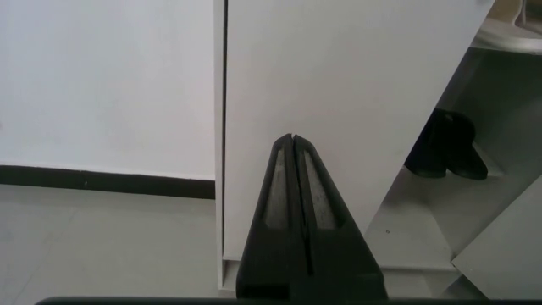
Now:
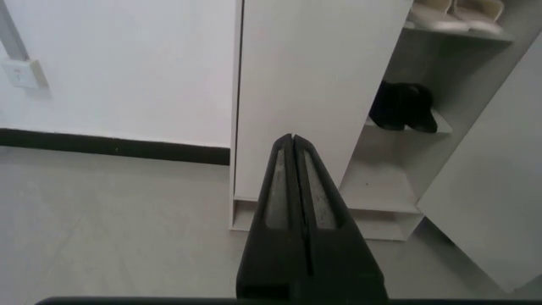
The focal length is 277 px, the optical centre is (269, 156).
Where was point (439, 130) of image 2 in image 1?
[489, 175]
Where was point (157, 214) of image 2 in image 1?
[129, 269]
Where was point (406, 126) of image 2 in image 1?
[447, 172]
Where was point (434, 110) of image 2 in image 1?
[476, 145]
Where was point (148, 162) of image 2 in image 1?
[123, 197]
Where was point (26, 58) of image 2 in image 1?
out of view
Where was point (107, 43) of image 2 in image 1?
[61, 60]
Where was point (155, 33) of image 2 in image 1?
[121, 48]
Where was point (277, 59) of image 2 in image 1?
[275, 96]
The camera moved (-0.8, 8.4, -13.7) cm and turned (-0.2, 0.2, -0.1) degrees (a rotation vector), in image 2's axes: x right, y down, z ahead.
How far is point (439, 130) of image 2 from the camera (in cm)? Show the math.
In image 1: (489, 175)
Lens distortion: small
With the camera's turn undone = (489, 175) rotated by (0.2, -0.2, 0.1) degrees = (487, 174)
Disparity in x = 487 - 439 = 48 px
Pixels from centre = 487 - 269 = 218 px
Depth = (focal length · move right - pixels from centre · move ahead) / disparity = (277 · (-0.8) - 218 · (-13.7)) / 48 = (-221.6 - (-2986.6)) / 48 = 2765 / 48 = 57.6 cm
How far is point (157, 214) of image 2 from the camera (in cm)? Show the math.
In image 1: (129, 269)
Lens distortion: small
With the camera's turn undone = (129, 269) rotated by (0.2, -0.2, 0.1) degrees = (128, 268)
Disparity in y = 268 - 214 = 54 px
Pixels from centre = 268 - 156 = 112 px
Depth = (focal length · move down - pixels from centre · move ahead) / disparity = (277 · 8.4 - 112 · (-13.7)) / 54 = (2326.8 - (-1534.4)) / 54 = 3861.2 / 54 = 71.5 cm
